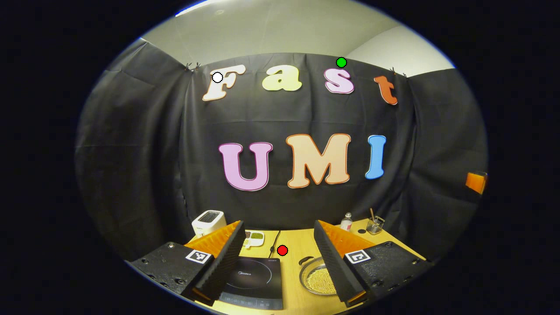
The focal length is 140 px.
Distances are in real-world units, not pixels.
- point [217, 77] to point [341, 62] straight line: 84.4 cm
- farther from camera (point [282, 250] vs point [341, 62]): Point [341, 62]
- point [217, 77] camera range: 67.0 cm
